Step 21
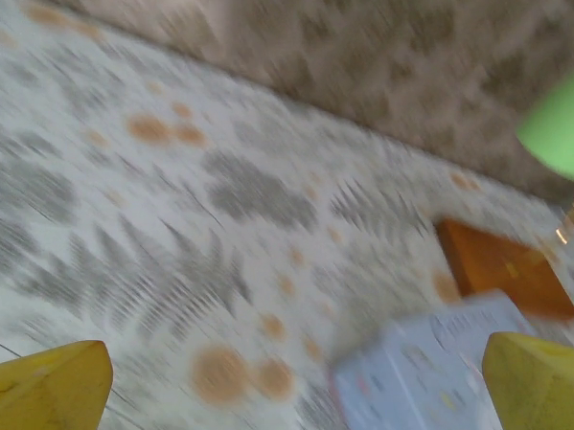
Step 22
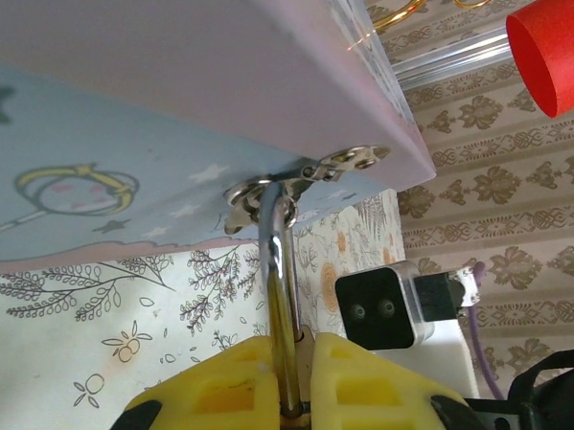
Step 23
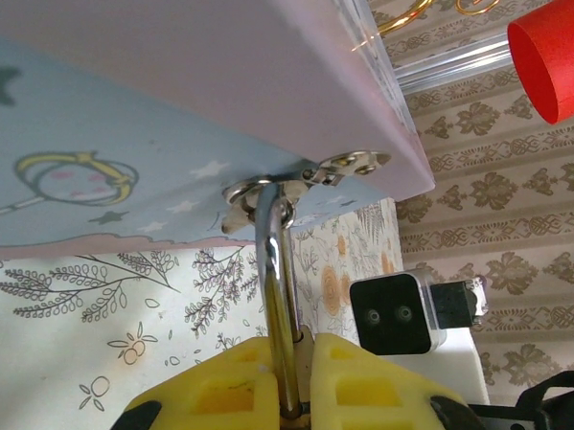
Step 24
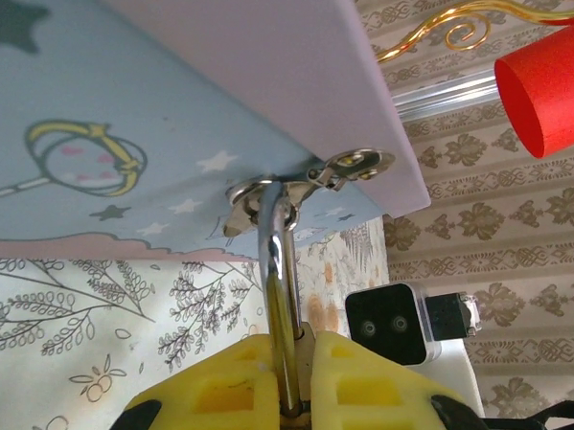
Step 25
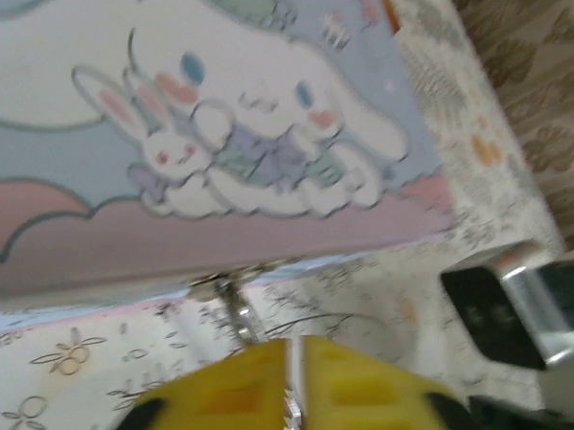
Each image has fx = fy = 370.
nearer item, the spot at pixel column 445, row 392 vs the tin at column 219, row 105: The spot at pixel column 445, row 392.
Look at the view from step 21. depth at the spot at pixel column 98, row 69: 0.385m.
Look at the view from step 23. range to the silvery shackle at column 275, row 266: 0.066m.
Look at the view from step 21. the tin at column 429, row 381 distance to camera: 0.233m.
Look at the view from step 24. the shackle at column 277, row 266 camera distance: 0.066m.
